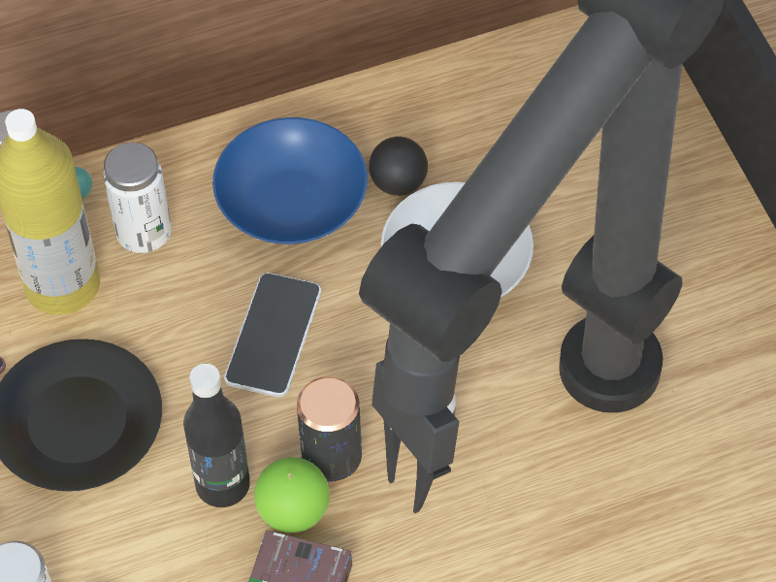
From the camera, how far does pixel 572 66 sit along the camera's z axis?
1.845 m

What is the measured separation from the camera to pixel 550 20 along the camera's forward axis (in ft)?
8.831

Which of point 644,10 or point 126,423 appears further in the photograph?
point 126,423

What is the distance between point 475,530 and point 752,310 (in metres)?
0.423

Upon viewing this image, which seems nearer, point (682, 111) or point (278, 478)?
point (278, 478)

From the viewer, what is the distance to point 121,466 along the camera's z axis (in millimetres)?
2346

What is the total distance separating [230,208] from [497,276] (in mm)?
322

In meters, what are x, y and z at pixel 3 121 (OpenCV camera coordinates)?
(-0.437, -0.192, 2.451)

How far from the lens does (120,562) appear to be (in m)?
2.301

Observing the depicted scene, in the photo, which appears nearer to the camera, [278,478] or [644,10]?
[644,10]

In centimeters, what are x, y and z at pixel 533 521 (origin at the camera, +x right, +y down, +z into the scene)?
(15.7, 24.8, 232.1)

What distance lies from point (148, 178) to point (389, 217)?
11.20 inches

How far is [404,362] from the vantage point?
1943 millimetres

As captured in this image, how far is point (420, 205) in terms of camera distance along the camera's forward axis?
2512 millimetres

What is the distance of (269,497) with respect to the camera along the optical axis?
7.440 ft

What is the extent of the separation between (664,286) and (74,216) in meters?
0.642

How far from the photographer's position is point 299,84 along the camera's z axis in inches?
115.51
